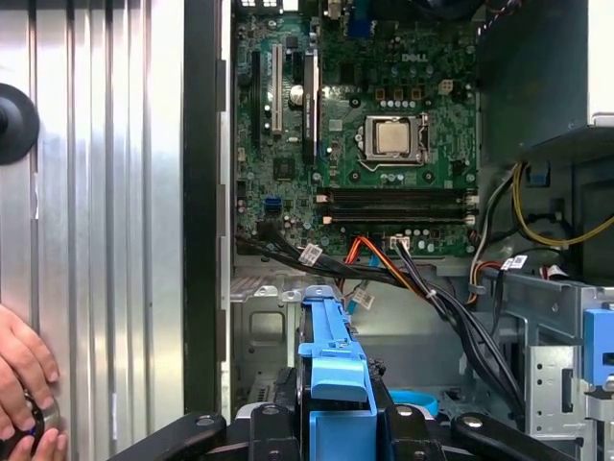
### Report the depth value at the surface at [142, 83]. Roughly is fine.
40 cm

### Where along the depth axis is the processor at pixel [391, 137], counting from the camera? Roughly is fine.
38 cm

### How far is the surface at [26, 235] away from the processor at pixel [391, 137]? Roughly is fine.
39 cm

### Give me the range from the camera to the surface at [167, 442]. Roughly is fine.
9 cm

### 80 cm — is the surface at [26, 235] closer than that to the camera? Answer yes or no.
yes

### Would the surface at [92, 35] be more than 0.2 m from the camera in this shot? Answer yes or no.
yes

